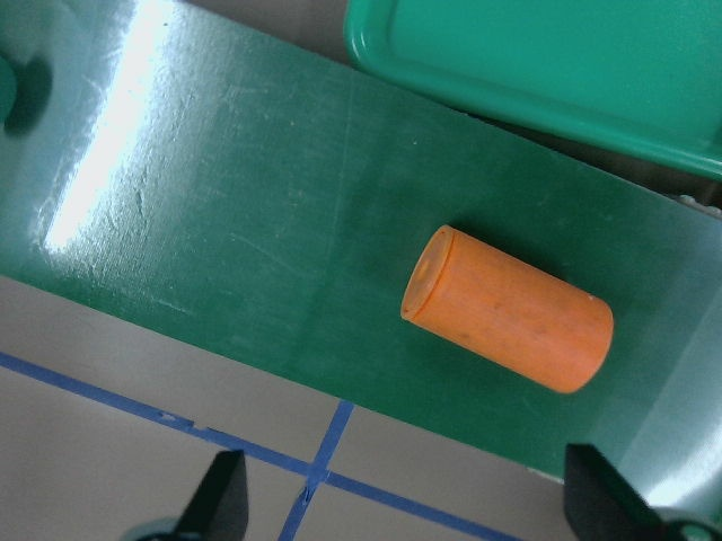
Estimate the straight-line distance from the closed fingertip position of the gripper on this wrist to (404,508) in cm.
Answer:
22.6

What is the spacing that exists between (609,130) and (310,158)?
6.36 inches

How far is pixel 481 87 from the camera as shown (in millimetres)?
280

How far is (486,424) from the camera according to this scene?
27.1 centimetres

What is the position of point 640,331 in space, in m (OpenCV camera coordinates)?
(0.136, 0.030, 0.258)

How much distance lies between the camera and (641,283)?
25.2cm

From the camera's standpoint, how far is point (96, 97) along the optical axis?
0.236 metres

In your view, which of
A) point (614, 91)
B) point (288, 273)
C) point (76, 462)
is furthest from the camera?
point (76, 462)

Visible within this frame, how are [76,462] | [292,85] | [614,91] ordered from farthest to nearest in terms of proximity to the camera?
1. [76,462]
2. [614,91]
3. [292,85]

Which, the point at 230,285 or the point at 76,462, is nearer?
the point at 230,285

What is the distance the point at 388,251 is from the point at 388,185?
3.2 centimetres

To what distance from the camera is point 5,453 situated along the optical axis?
0.355 meters

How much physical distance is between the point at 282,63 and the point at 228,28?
0.027m

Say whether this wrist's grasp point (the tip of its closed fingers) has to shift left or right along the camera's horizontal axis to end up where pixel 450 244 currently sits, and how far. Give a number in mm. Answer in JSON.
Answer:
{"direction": "right", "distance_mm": 26}

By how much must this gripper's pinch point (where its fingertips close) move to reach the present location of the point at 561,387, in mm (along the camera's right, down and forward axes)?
(76, -6, 74)

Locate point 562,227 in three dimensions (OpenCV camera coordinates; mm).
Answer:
(94, -20, 247)

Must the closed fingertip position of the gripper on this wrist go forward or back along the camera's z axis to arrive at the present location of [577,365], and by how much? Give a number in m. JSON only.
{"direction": "forward", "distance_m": 0.066}

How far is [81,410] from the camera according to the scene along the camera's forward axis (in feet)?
1.137

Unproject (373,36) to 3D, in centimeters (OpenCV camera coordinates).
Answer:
(0.6, -12.2, 27.3)

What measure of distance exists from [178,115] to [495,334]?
0.171 m

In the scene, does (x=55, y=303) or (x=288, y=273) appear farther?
(x=55, y=303)

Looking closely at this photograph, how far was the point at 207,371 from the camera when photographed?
13.34 inches

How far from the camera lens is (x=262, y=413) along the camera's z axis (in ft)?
1.129

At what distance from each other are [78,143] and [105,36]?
4.9cm

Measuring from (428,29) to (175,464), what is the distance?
316mm

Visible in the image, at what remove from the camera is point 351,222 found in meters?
0.247

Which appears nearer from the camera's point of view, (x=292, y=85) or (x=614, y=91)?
(x=292, y=85)
